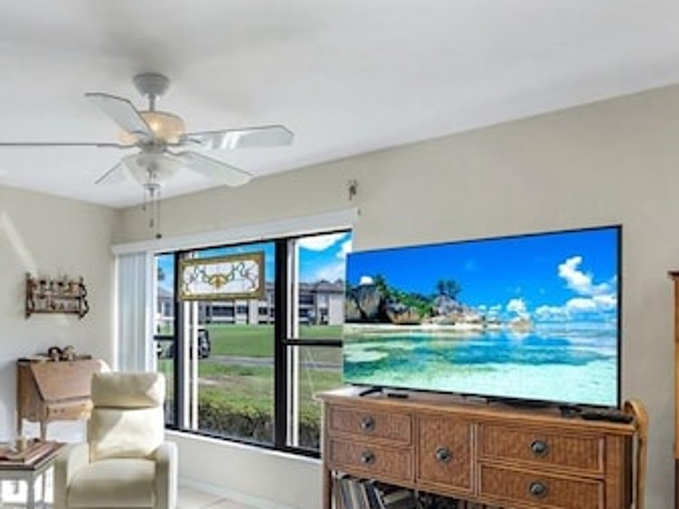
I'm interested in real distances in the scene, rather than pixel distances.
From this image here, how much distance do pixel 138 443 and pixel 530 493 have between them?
243 cm

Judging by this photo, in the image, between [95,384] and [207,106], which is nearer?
[207,106]

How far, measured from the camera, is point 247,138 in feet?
7.78

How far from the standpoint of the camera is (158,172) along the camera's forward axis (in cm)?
251

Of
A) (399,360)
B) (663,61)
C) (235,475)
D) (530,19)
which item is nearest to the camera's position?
(530,19)

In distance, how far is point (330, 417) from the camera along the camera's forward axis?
122 inches

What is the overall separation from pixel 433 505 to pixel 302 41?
242 centimetres

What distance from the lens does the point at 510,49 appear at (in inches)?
96.7

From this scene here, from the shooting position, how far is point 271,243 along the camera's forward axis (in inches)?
163

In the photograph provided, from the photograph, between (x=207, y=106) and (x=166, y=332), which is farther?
(x=166, y=332)

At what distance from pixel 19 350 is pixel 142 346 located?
3.31 feet

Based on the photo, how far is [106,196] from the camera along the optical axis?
14.7 feet

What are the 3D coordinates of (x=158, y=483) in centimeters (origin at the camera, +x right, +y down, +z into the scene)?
(-109, 138, 306)

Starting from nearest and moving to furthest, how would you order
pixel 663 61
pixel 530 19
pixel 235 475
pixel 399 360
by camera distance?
pixel 530 19, pixel 663 61, pixel 399 360, pixel 235 475

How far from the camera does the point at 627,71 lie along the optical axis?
9.00ft

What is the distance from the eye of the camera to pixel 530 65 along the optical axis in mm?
2615

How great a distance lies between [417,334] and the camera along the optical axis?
3.16 meters

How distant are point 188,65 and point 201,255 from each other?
2306 millimetres

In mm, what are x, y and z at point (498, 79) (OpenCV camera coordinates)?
(664, -752, 2734)

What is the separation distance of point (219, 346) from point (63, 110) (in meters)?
2.30

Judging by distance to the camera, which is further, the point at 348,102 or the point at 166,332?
the point at 166,332

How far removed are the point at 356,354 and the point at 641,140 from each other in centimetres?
175

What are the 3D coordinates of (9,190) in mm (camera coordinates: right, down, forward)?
(-2592, -508, 4025)
